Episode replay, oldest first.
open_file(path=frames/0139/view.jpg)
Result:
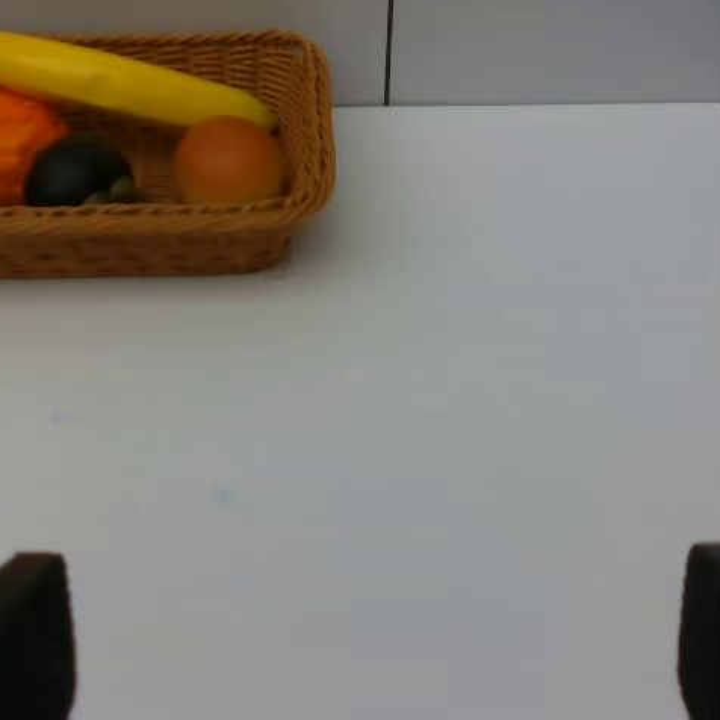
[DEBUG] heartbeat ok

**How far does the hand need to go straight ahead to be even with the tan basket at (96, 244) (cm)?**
38.8 centimetres

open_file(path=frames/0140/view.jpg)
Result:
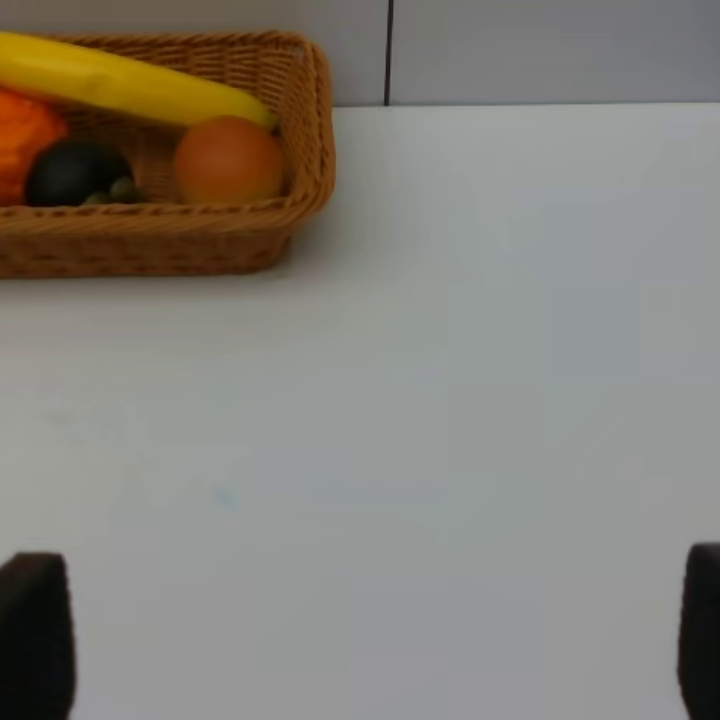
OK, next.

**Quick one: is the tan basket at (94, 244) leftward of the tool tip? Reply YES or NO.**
YES

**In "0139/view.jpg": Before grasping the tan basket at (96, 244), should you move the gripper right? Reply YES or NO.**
NO

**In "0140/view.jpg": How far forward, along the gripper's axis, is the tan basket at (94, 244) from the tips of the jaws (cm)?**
38.7 centimetres

